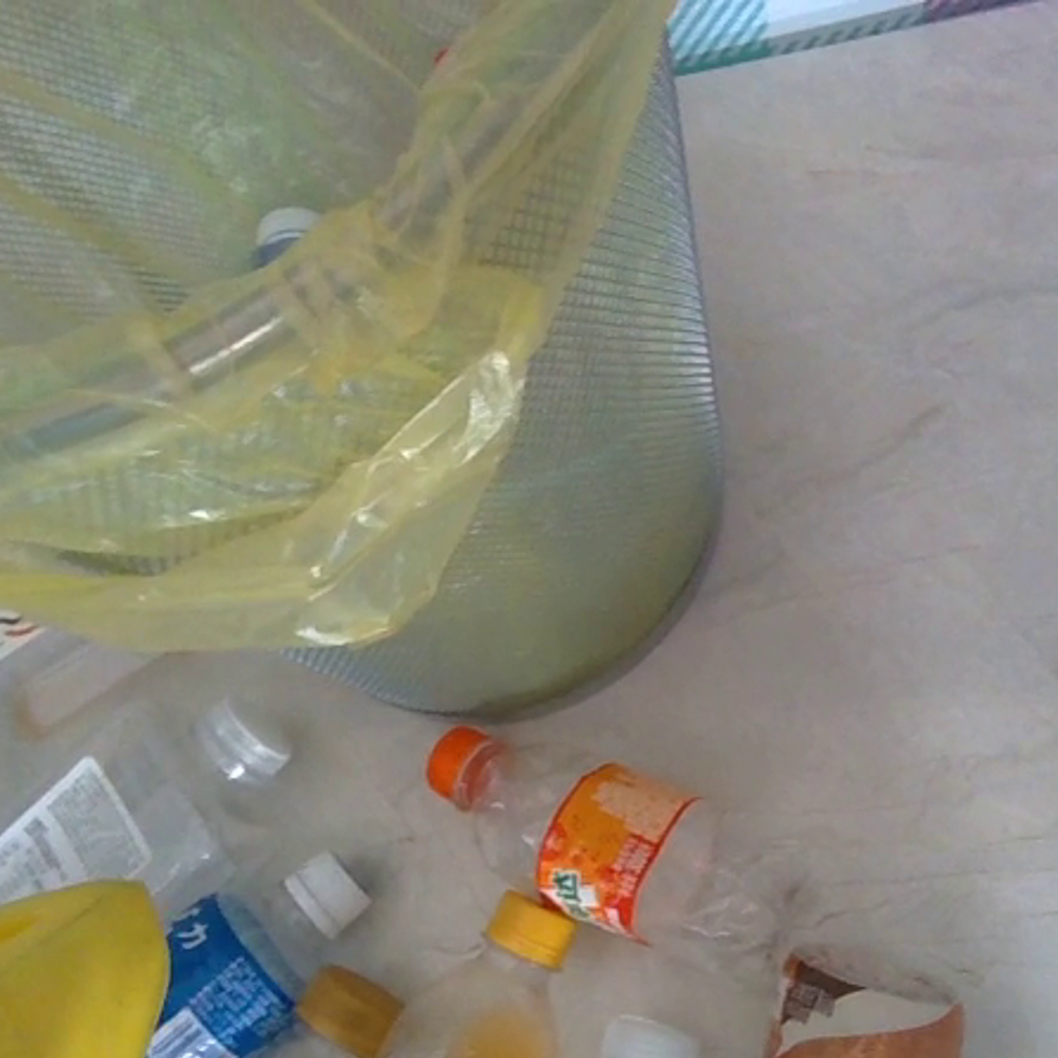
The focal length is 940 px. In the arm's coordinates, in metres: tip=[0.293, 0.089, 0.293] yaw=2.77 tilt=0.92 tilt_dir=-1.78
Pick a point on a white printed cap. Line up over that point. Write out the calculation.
White printed cap: at (243, 736)
Spot straight below the gripper: (774, 983)
Error right in the image ≈ -0.212 m
Error up in the image ≈ 0.098 m
Image right, in the arm's axes = (cos(yaw), sin(yaw)) = (cos(2.77), sin(2.77)) = (-0.932, 0.363)
Image up, in the arm's axes = (-sin(yaw), cos(yaw)) = (-0.363, -0.932)
Move = error right × image right + error up × image up = -0.212 × (-0.932, 0.363) + 0.098 × (-0.363, -0.932) = (0.162, -0.168) m
Goal = tip + move = (0.293, 0.089) + (0.162, -0.168) = (0.455, -0.079) m
Length of the move = √(0.162² + (-0.168)²) = 0.233 m
Lined up before moving (within 0.02 m)? 0.233 ≥ 0.02, so no
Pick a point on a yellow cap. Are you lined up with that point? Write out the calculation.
Yellow cap: at (532, 931)
Spot straight below the gripper: (774, 983)
Error right in the image ≈ -0.084 m
Error up in the image ≈ 0.019 m
Image right, in the arm's axes = (cos(yaw), sin(yaw)) = (cos(2.77), sin(2.77)) = (-0.932, 0.363)
Image up, in the arm's axes = (-sin(yaw), cos(yaw)) = (-0.363, -0.932)
Move = error right × image right + error up × image up = -0.084 × (-0.932, 0.363) + 0.019 × (-0.363, -0.932) = (0.071, -0.048) m
Goal = tip + move = (0.293, 0.089) + (0.071, -0.048) = (0.364, 0.041) m
Length of the move = √(0.071² + (-0.048)²) = 0.086 m
Lined up (within 0.02 m)? 0.086 ≥ 0.02, so no
